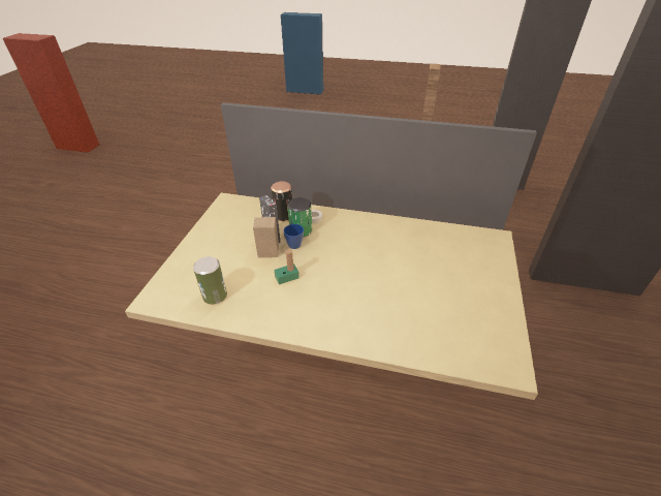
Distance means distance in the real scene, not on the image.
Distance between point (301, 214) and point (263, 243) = 0.147 metres
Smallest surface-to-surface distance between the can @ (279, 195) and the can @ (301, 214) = 0.033 metres
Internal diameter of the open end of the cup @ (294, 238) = 0.057 metres
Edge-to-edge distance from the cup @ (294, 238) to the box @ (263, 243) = 0.019 metres
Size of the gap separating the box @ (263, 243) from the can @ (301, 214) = 0.065 metres
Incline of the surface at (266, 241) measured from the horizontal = 90 degrees
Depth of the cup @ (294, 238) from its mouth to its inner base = 0.052 metres
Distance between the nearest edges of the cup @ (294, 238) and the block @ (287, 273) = 0.086 metres
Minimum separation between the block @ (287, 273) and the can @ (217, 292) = 0.141 metres
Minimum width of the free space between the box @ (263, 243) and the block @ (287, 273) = 0.074 metres
